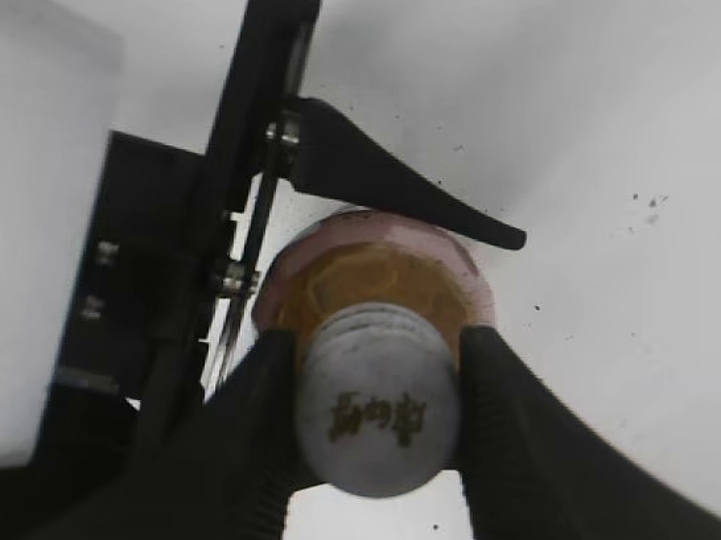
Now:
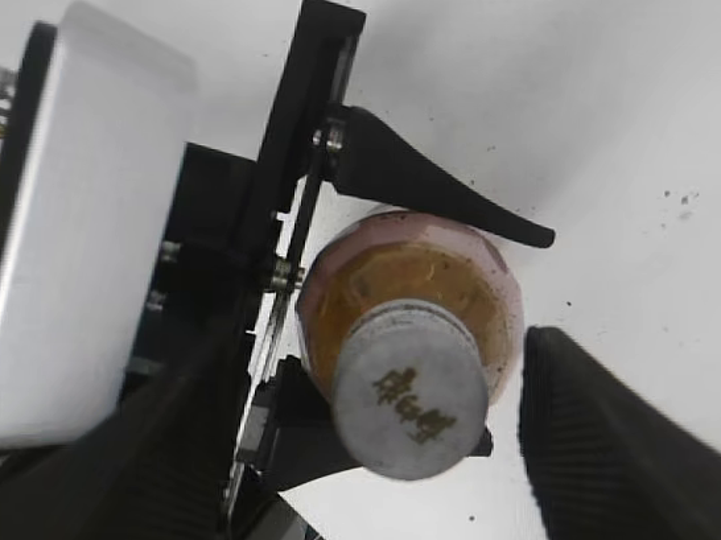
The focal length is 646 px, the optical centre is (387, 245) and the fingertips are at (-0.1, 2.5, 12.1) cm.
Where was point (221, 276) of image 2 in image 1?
[165, 281]
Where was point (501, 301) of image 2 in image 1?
[473, 306]
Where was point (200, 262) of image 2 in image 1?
[142, 264]
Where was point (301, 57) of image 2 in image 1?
[251, 45]
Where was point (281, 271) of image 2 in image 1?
[234, 275]
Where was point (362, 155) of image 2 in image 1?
[322, 151]
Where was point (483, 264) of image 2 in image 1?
[453, 266]
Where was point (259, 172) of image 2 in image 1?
[207, 167]
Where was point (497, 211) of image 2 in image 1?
[466, 212]
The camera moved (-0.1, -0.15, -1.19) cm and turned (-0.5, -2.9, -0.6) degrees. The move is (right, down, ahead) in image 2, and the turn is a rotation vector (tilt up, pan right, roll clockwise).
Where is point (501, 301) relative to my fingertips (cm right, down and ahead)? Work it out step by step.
Match in image 1: (473, 306)
Lens distortion: small
Without the rotation = (473, 306) rotated by (0.5, 2.9, 0.6) degrees = (506, 302)
Parallax in x = 506 − 501 = 5 px, too small to triangulate
Depth ≈ 17.0 cm
Right of the camera = (x − centre x) × depth / focal length = (501 − 387) × 17.0 / 646 = 3.0 cm
Down from the camera = (y − centre y) × depth / focal length = (301 − 245) × 17.0 / 646 = 1.5 cm
Offset = (right, down, depth) − fingertips = (3.0, 1.5, 17.0) − (-0.1, 2.5, 12.1) = (3.1, -1.0, 4.9) cm
Between the fingers? no
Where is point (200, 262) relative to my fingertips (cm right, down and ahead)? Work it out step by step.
Match in image 1: (142, 264)
Lens distortion: small
Without the rotation = (142, 264) rotated by (0.5, 2.9, 0.6) degrees = (179, 256)
Parallax in x = 179 − 200 = -21 px
Pixels from centre = 179 − 387 = -208 px
Depth = (focal length × move right − pixels from centre × move ahead) / parallax = (646 × (-0.1) − (-208) × (-1.19)) / (-21) = (-64.6 − 247.52) / (-21) = -312.12 / (-21) = 14.9 cm
Right of the camera = (x − centre x) × depth / focal length = (200 − 387) × 14.9 / 646 = -4.3 cm
Down from the camera = (y − centre y) × depth / focal length = (262 − 245) × 14.9 / 646 = 0.4 cm
Offset = (right, down, depth) − fingertips = (-4.3, 0.4, 14.9) − (-0.1, 2.5, 12.1) = (-4.2, -2.1, 2.8) cm
Between the fingers? no
